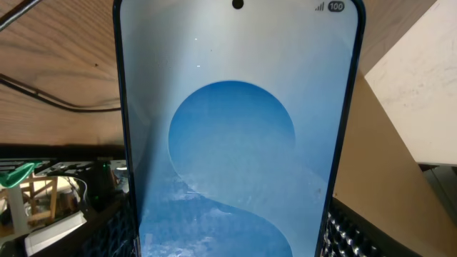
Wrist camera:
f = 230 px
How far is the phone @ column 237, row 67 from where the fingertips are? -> 5.7 centimeters.
